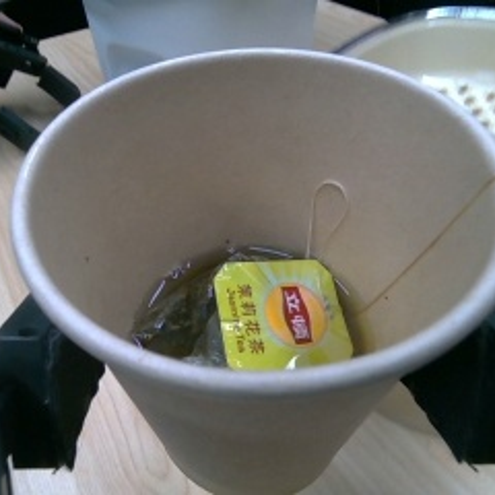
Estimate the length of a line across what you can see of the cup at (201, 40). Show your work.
Actual span ≈ 18.2 cm
Endpoints: (93, 40), (312, 40)
Span in pixels = 312 - 93 = 219 px
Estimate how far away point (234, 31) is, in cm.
31.4
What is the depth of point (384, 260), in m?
0.100
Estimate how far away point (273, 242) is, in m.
0.142
